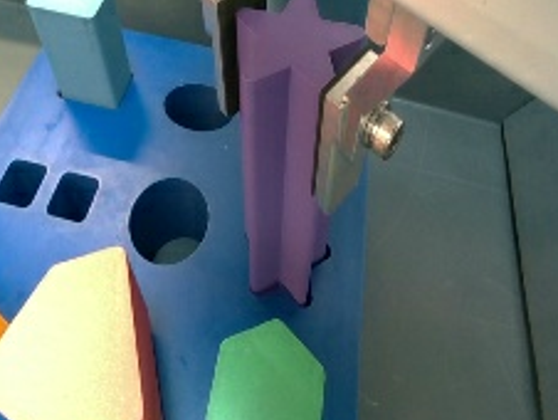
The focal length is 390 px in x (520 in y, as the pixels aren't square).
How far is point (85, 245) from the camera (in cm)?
20.1
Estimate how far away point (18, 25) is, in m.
0.350
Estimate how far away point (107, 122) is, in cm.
23.9
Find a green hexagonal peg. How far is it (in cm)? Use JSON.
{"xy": [265, 416], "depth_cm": 12.1}
